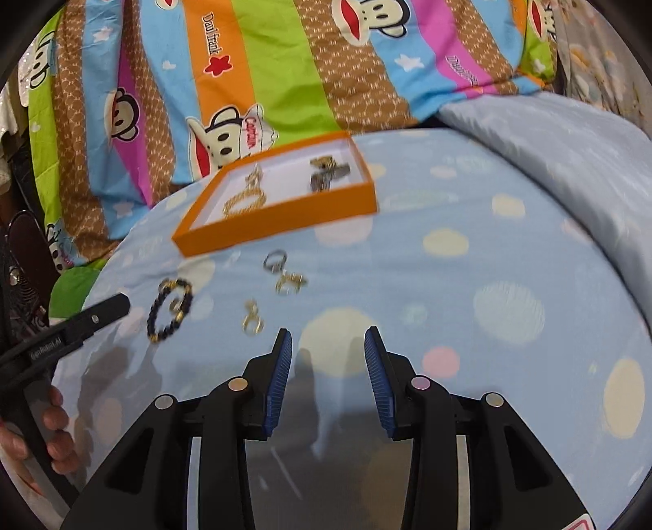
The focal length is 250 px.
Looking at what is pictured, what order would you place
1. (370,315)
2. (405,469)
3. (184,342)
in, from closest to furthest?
(405,469), (370,315), (184,342)

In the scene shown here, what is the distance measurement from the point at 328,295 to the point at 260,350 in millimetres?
57

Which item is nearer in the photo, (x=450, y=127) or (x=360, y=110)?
(x=450, y=127)

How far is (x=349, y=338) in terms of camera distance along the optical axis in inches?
5.58

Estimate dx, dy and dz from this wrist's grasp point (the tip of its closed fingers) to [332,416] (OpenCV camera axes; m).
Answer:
(0.001, 0.034, -0.017)

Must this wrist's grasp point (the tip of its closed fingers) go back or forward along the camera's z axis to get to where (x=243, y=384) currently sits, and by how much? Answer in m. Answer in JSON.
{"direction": "back", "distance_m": 0.053}

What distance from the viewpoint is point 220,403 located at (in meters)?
0.07

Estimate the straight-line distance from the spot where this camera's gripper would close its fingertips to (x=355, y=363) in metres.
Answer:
0.02

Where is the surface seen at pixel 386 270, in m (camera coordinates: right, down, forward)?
(0.040, -0.003, 0.170)

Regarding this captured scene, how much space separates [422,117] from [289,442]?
49.5cm

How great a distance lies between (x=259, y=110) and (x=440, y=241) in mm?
476

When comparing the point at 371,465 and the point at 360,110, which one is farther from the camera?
the point at 360,110

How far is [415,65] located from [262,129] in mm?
374

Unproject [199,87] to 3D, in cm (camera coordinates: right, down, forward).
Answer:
(-29.4, -43.1, 40.7)

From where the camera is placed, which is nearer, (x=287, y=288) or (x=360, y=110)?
(x=287, y=288)

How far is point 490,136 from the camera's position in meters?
0.25

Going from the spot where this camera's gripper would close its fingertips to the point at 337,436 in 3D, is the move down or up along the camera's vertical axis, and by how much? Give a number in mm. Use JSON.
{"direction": "down", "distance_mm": 42}

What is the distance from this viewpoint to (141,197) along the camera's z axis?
539mm

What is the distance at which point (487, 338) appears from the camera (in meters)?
0.12

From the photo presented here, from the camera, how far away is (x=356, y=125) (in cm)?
41.3

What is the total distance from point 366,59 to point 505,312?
1.824ft

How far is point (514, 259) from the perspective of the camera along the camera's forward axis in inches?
5.70

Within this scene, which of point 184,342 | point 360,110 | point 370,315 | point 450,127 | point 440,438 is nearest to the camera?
point 440,438

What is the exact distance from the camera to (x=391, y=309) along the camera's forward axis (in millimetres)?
148

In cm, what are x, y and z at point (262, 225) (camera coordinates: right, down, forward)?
(-5.9, -4.4, 22.1)

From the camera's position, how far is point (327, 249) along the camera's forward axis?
0.655ft
